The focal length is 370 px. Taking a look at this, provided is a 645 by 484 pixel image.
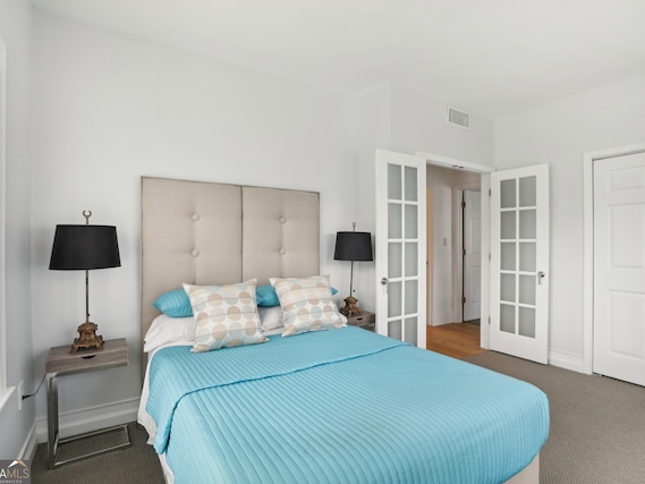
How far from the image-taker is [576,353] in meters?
3.72

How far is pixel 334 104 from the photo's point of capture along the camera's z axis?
12.0 feet

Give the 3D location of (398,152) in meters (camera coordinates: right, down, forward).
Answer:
(0.71, -0.83, 3.43)

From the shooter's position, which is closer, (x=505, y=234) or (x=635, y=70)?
(x=635, y=70)

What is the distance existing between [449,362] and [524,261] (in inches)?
100

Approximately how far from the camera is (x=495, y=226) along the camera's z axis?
4299 millimetres

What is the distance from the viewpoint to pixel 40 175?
2327 mm

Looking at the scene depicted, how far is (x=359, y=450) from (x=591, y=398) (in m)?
2.85

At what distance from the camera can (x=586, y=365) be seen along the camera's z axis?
3.62 metres

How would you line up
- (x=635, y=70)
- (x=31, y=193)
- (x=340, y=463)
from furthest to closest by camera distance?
(x=635, y=70) → (x=31, y=193) → (x=340, y=463)

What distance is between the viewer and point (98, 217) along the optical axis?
2.51m

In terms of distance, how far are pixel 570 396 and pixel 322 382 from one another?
2543 millimetres

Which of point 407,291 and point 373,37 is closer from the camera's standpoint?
point 373,37

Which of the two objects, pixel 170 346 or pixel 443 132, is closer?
pixel 170 346

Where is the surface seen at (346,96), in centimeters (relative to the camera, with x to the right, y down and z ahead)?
(24, -148, 374)

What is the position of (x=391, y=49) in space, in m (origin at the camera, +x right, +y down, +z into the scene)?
(0.53, -1.49, 2.84)

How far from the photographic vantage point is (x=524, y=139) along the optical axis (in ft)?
13.5

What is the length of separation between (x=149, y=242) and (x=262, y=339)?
107 centimetres

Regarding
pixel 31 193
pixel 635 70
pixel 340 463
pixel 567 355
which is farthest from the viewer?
pixel 567 355

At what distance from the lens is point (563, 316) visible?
12.5ft

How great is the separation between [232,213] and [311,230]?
76cm

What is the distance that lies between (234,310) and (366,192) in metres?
1.86

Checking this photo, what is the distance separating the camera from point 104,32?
2553mm
